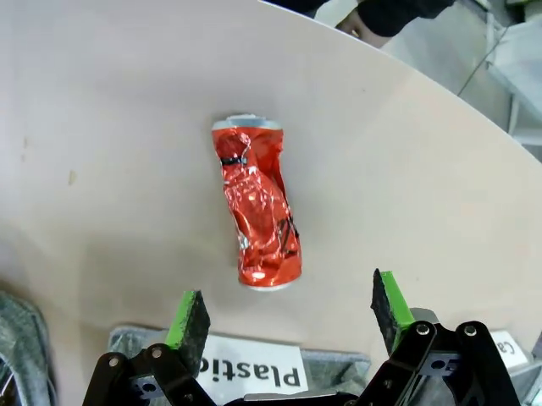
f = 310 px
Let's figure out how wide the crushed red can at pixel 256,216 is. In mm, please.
42 millimetres
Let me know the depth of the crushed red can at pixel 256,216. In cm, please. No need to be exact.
22 centimetres
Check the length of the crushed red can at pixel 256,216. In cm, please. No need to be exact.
12 centimetres
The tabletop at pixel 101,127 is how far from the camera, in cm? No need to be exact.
22 centimetres
